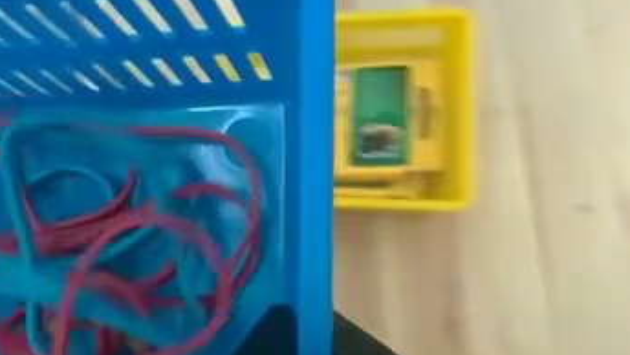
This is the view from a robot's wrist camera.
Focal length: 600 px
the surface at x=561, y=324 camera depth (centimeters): 33
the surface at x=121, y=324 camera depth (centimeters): 16
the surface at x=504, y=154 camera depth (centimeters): 37
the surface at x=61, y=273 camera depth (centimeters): 17
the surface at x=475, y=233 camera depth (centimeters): 36
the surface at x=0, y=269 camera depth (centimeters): 17
